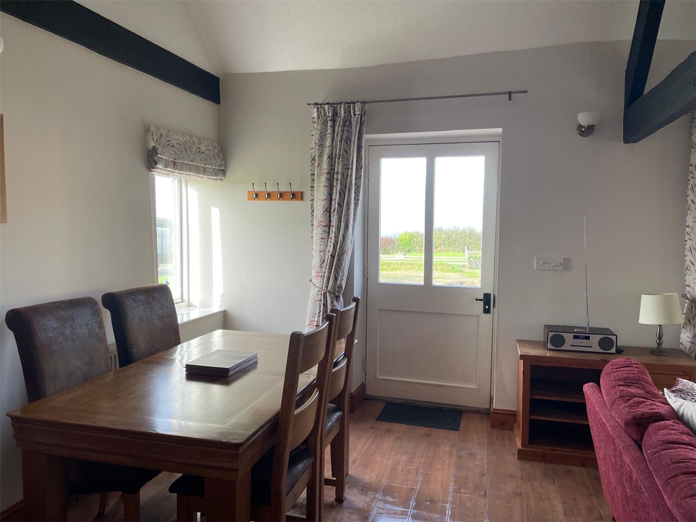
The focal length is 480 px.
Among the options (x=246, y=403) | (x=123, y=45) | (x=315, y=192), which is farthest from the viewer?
(x=315, y=192)

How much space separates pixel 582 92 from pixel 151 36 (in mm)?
2754

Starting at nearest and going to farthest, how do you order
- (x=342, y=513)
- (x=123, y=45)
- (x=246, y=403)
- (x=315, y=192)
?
(x=246, y=403), (x=342, y=513), (x=123, y=45), (x=315, y=192)

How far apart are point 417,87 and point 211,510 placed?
113 inches

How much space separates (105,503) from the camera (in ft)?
7.53

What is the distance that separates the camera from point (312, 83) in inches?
141

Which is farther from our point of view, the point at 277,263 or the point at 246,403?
the point at 277,263

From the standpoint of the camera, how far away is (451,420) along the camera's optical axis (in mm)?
3467

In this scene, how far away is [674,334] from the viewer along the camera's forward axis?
118 inches

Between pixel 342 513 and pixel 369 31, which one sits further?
pixel 369 31

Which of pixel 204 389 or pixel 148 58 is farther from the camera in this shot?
pixel 148 58

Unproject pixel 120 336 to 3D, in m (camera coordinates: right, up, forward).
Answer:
(-1.13, -0.38, 2.39)

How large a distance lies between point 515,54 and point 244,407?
2777mm

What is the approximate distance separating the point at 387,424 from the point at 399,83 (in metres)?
2.41

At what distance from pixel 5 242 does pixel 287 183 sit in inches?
76.0

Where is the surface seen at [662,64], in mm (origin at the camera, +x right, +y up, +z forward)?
(1914, 1196, 2916)

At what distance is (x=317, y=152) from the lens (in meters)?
3.45

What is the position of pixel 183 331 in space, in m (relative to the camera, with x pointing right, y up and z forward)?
(-1.15, -0.49, 3.35)

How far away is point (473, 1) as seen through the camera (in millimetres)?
2908

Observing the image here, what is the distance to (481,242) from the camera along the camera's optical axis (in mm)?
3527

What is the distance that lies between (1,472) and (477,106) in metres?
3.34

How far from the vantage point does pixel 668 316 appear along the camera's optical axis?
2.69 meters

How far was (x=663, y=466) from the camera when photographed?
4.73 feet
